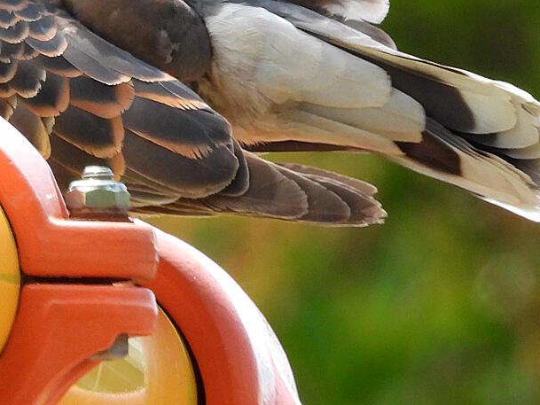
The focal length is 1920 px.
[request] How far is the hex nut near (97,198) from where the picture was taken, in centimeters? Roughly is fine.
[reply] 78
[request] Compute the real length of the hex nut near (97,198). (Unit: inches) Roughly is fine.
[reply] 1
